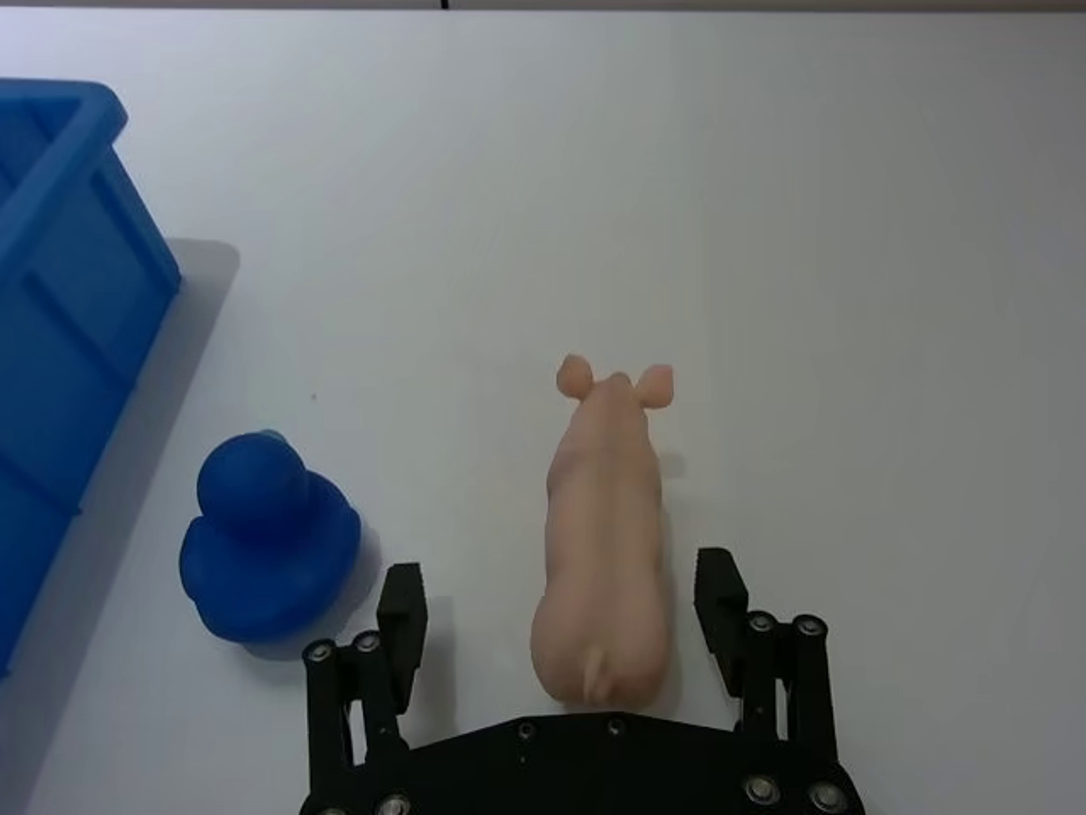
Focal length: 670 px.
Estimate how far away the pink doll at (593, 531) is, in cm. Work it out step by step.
Physical span ≈ 3.0 cm
Edge pixels: (545, 527), (665, 539)
Span in the image = sqrt((665 - 545)^2 + (539 - 527)^2) = 121 px
Depth = focal length * physical span / span in the image = 670 * 3.0 / 121 = 16.6 cm
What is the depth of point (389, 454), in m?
0.217
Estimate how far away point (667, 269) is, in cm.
27.0
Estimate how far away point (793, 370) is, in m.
0.238
